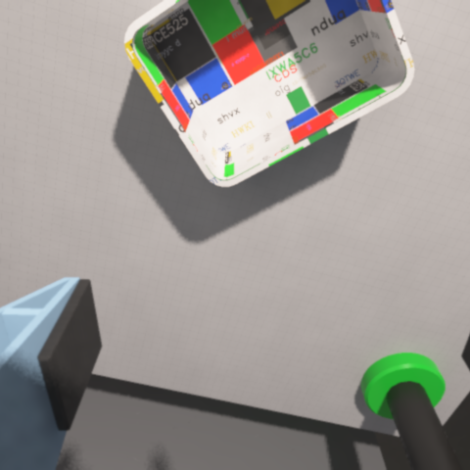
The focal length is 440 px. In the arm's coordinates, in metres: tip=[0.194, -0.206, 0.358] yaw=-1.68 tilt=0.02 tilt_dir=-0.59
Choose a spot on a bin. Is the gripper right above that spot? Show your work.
Bin: at (266, 73)
Where the gripper would land: (249, 76)
Offset right in the picture ≈ 0.014 m
Offset up in the picture ≈ 0.003 m
Picture right, in the arm's axes = (cos(yaw), sin(yaw)) = (cos(-1.68), sin(-1.68)) = (-0.109, -0.994)
Picture up, in the arm's axes = (-sin(yaw), cos(yaw)) = (0.994, -0.109)
Move = offset right · picture right + offset up · picture up = 0.014 · (-0.109, -0.994) + 0.003 · (0.994, -0.109) = (0.001, -0.014) m
New position = tip + move = (0.194, -0.206) + (0.001, -0.014) = (0.195, -0.220) m
Distance to move = √(0.001² + (-0.014)²) = 0.014 m
Lined up (within 0.02 m)? 0.014 < 0.02, so yes
